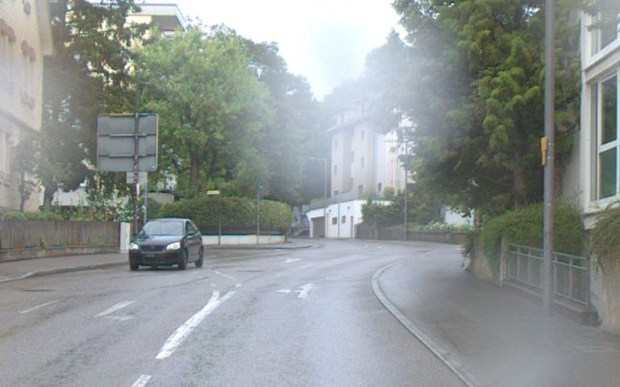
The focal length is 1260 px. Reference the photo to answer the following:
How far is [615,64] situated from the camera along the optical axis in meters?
23.3

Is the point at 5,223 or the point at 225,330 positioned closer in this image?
the point at 225,330

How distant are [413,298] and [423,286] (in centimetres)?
379

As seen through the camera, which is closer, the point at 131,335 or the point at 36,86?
the point at 131,335

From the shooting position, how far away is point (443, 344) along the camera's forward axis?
15.0m

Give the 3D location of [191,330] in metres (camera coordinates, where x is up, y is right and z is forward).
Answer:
(-1.74, -1.58, 16.67)

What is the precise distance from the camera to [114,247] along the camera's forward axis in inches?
1797

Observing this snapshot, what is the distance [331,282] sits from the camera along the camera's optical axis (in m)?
29.3

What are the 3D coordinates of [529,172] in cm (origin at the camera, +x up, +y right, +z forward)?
(46, 502, 2893)

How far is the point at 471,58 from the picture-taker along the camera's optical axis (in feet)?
86.7

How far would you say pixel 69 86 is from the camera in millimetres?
53401

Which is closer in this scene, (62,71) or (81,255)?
(81,255)

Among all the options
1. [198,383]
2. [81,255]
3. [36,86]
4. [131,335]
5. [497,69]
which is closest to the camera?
[198,383]

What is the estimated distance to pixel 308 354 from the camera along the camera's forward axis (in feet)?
46.9

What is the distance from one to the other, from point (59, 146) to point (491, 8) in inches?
1151

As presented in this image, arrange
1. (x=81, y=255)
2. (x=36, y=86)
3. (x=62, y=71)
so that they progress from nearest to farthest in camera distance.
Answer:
(x=81, y=255)
(x=36, y=86)
(x=62, y=71)

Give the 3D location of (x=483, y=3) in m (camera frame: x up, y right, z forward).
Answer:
(3.79, 3.62, 26.48)

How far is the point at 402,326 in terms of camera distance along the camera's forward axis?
17914 millimetres

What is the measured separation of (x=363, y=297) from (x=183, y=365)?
1092 centimetres

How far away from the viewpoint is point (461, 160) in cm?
3093

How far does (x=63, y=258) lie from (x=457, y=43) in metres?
17.7

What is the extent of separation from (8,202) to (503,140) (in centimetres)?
2191

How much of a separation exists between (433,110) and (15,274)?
11390mm
